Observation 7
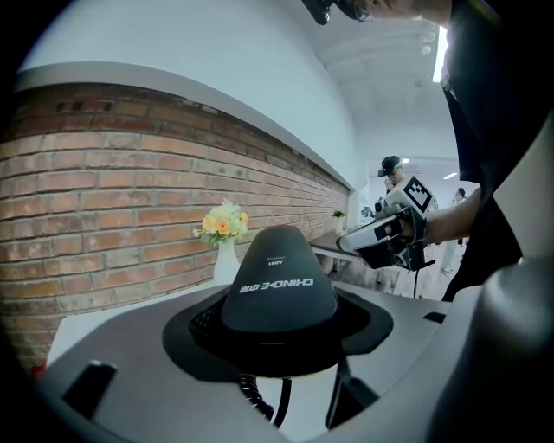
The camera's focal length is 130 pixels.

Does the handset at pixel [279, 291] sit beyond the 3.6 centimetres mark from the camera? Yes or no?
yes
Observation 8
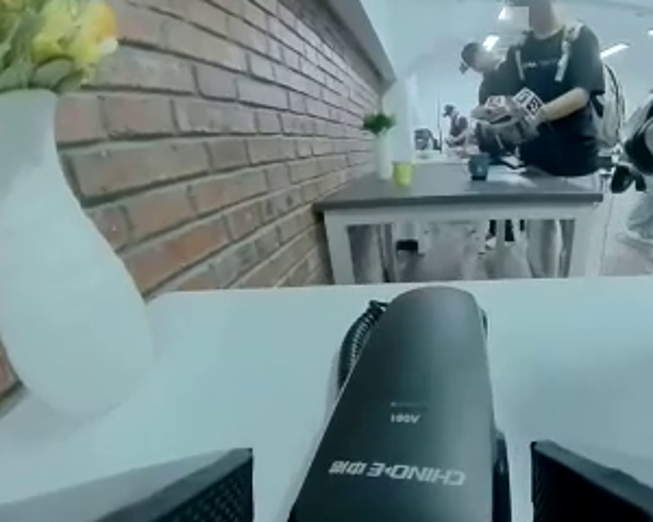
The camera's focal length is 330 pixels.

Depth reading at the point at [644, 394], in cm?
12 centimetres
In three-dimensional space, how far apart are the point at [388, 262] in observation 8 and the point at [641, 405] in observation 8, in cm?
200 centimetres
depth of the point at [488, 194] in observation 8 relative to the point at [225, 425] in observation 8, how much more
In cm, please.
60 centimetres
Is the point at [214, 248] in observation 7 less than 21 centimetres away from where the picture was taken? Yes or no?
no
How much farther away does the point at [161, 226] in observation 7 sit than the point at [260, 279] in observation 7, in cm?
24 centimetres
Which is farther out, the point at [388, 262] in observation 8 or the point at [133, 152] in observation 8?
the point at [388, 262] in observation 8
